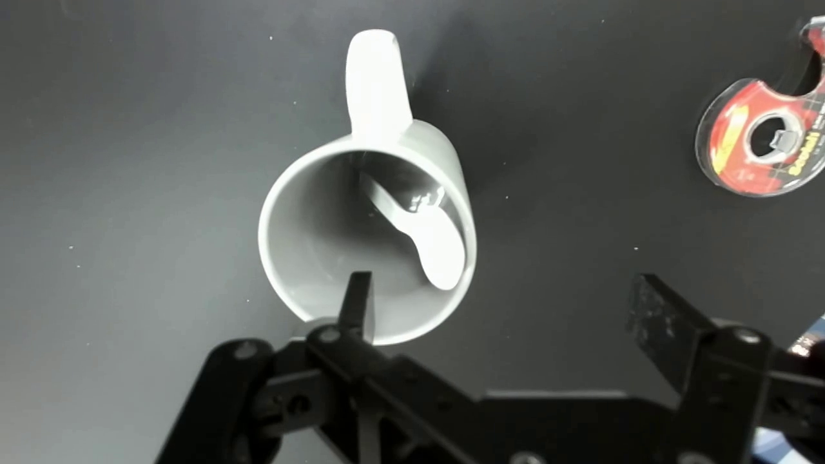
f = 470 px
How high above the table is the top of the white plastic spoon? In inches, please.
5.0 inches
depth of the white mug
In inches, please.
8.9 inches
